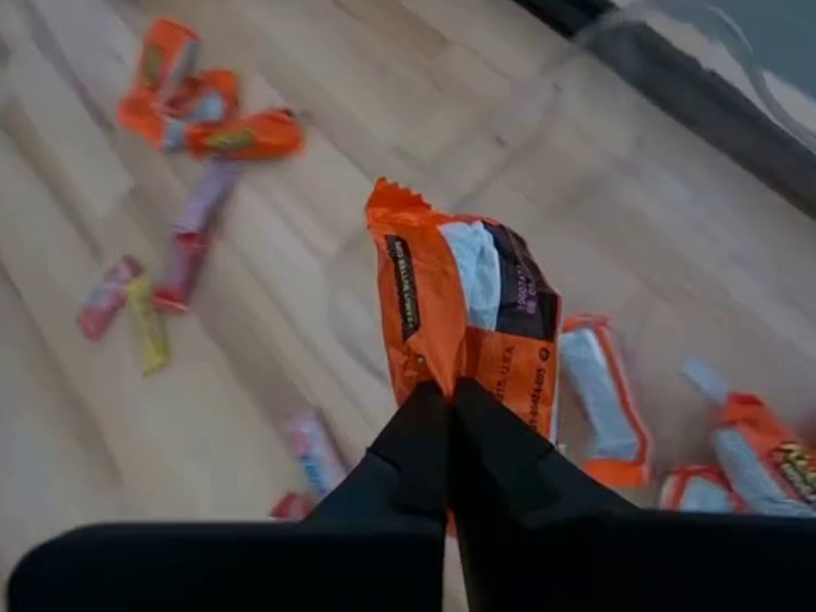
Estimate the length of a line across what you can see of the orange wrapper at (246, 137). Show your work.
True size ≈ 7.4 cm
Edge pixels: (188, 146), (300, 129)
Size in pixels = √((300 - 188)² + (146 - 129)²) = 113 px
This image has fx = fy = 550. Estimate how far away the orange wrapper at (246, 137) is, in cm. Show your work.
Depth = focal length × true size / size in pixels = 550 × 7.4 / 113 = 36.0 cm
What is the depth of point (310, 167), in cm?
34.6
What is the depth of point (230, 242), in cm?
36.1
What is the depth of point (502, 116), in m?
0.305
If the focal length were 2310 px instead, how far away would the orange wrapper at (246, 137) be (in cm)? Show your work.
Depth = focal length × true size / size in pixels = 2310 × 7.4 / 113 = 151.3 cm
